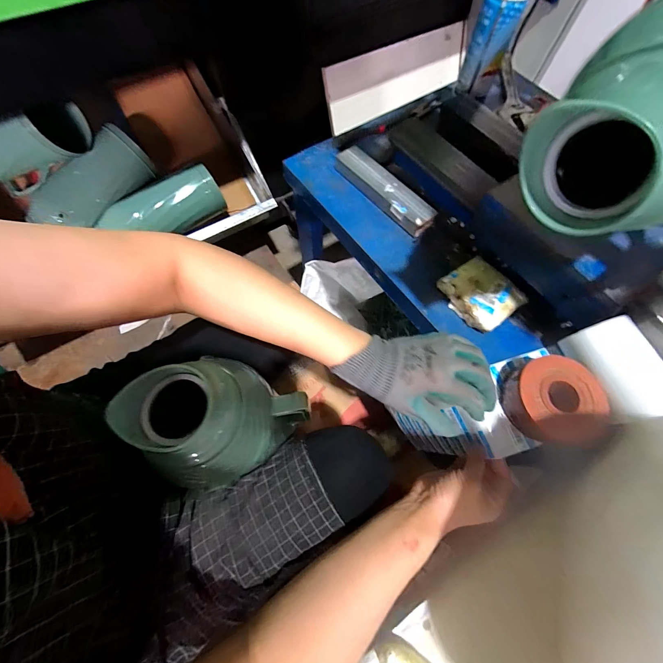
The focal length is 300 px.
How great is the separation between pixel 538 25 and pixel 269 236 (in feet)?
3.518

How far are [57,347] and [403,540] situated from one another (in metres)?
1.175

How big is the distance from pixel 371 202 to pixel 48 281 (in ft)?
1.470

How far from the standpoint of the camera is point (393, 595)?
311 mm

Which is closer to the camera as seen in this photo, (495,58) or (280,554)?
(280,554)

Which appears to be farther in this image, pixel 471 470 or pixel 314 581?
pixel 471 470

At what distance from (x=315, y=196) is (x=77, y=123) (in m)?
0.663

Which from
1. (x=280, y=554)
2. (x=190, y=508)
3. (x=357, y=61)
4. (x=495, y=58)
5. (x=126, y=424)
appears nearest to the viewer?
(x=126, y=424)

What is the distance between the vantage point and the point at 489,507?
35.5cm

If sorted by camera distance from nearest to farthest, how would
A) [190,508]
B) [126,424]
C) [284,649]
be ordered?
1. [126,424]
2. [284,649]
3. [190,508]

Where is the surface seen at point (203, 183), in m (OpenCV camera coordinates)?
(-0.372, -0.435, 0.868)

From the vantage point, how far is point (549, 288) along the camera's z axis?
37.6 cm

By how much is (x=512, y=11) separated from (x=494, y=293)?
1.427ft

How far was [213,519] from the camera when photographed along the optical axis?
1.229 ft

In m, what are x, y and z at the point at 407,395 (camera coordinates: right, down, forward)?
(0.082, 0.068, 0.315)

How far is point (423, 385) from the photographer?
0.304 meters

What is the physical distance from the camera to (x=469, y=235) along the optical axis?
0.466m

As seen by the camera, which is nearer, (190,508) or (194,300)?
(194,300)

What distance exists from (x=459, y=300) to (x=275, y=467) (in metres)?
0.343

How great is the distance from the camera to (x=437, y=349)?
0.316m

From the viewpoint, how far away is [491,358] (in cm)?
41.2

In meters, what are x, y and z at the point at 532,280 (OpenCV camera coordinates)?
(0.273, -0.069, 0.398)

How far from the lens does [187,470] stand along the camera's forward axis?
0.931 feet
